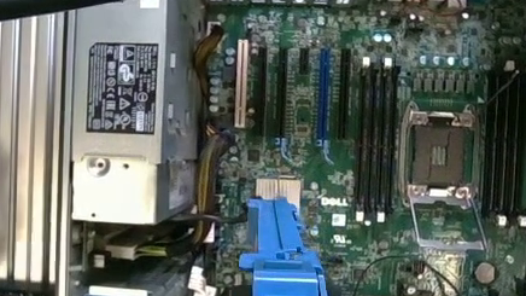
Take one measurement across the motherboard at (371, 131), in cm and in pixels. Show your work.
True span ≈ 29.3 cm
Edge pixels: (368, 294), (375, 2)
Span in the image = √((375 − 368)² + (294 − 2)²) = 292 px
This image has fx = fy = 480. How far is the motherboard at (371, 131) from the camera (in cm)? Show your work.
Depth = focal length × true span / span in the image = 480 × 29.3 / 292 = 48.2 cm
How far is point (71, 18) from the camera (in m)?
0.341
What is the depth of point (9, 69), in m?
0.521
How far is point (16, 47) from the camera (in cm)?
52.3
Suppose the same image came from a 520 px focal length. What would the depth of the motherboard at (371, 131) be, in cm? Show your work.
Depth = focal length × true span / span in the image = 520 × 29.3 / 292 = 52.2 cm
